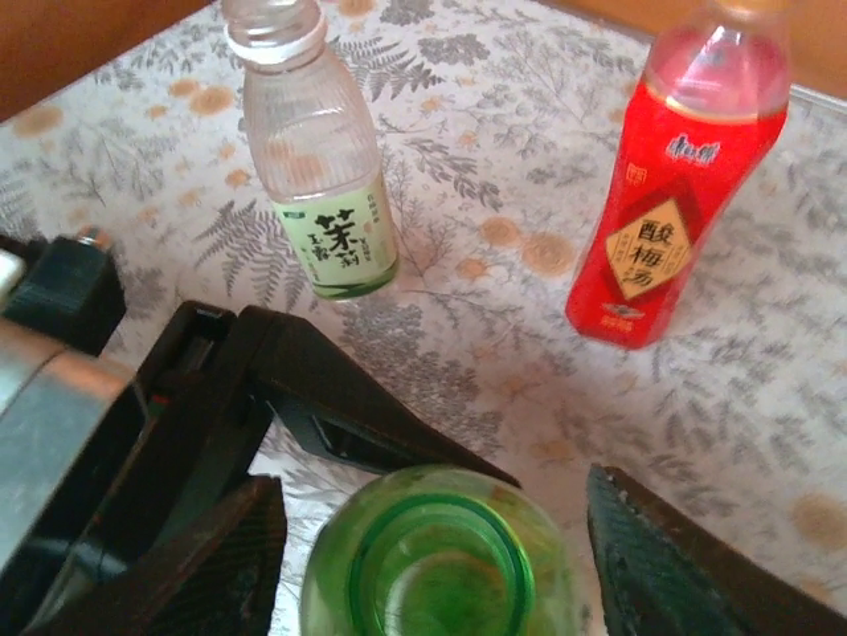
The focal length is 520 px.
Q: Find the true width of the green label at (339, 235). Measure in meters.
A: Approximately 0.055 meters.
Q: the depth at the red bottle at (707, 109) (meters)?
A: It's 0.181 meters away.
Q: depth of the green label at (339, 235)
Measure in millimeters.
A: The camera is 275 millimeters from the green label at (339, 235).
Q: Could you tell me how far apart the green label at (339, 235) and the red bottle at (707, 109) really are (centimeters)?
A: Around 17.6 centimeters, point to point.
